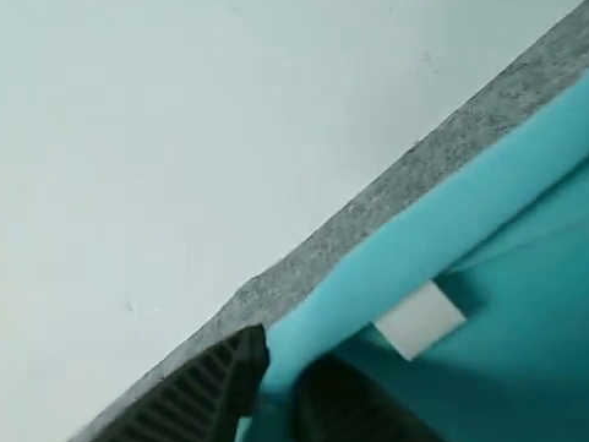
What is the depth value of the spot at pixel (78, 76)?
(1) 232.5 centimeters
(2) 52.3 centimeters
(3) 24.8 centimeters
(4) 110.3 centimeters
(3) 24.8 centimeters
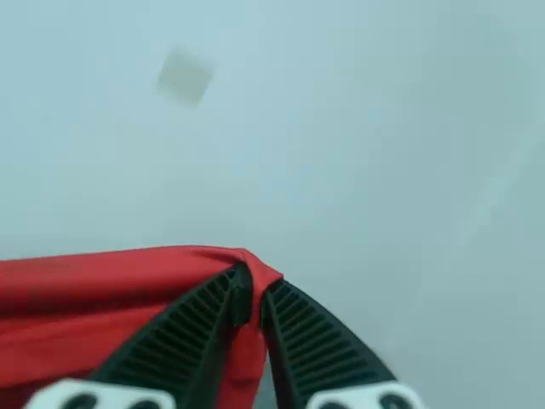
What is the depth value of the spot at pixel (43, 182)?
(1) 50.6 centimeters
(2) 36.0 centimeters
(1) 50.6 centimeters
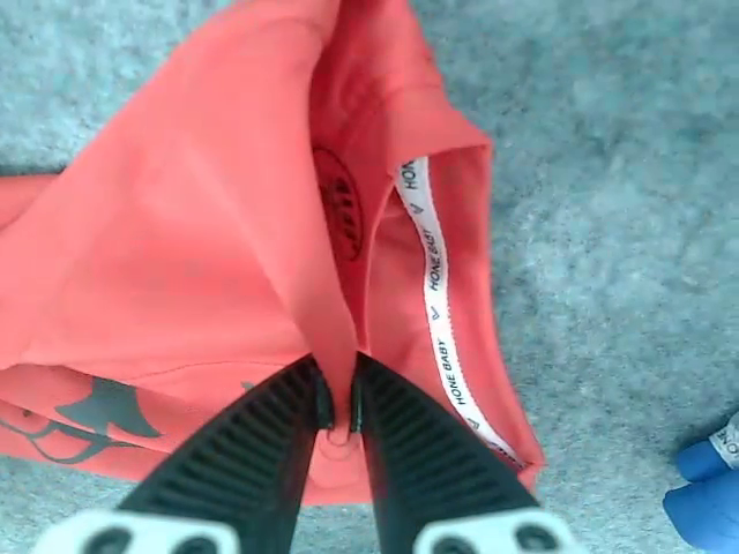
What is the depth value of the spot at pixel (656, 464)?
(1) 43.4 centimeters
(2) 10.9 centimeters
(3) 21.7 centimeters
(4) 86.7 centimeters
(3) 21.7 centimeters
